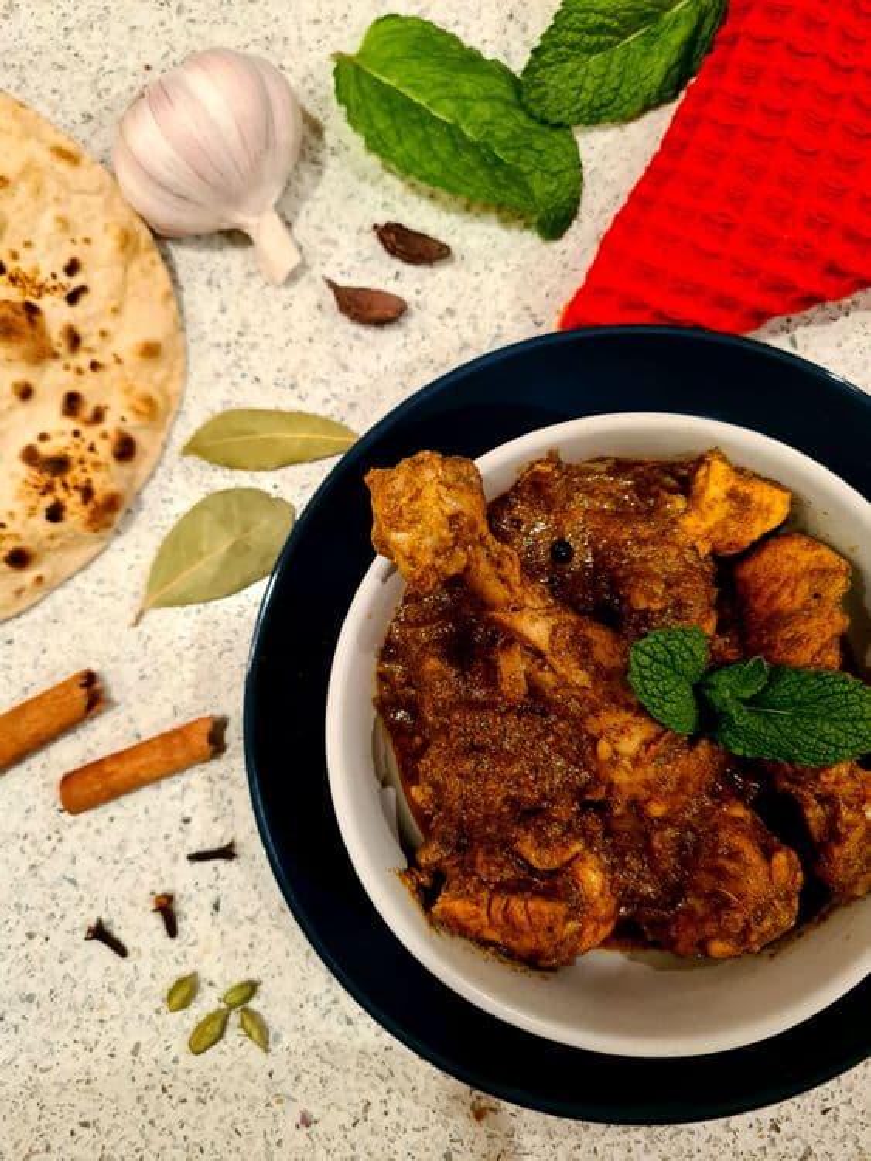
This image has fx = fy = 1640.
What is the maximum extent of the cinnamon stick @ <143, 763>?
[a] 1.9 inches
[b] 1.3 inches
[c] 0.9 inches
[d] 2.8 inches
[a]
What is the maximum extent of the bay leaf @ <266, 438>?
[a] 4.0 inches
[b] 1.8 inches
[c] 0.9 inches
[d] 8.4 inches
[b]
I'd like to know the width of the cinnamon stick @ <143, 763>. I need it in inches.
0.4 inches
what's the real distance the bay leaf @ <266, 438> to the cinnamon stick @ <143, 763>
[a] 3.7 inches
[b] 1.0 inches
[c] 0.5 inches
[d] 1.9 inches
[a]
How far off is the bay leaf @ <266, 438> from whoever took this picture?
[a] 35.7 inches
[b] 17.7 inches
[c] 72.3 inches
[b]
For the bay leaf @ <266, 438>, is its width over 2 inches?
[a] No
[b] Yes
[a]
